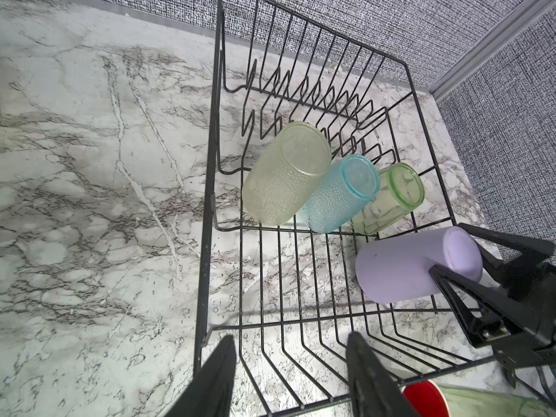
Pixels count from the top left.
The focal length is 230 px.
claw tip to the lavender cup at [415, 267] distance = 22 cm
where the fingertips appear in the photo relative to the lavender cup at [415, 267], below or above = below
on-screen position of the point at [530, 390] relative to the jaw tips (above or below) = below
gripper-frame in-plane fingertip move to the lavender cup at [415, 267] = right 14 cm, then down 8 cm
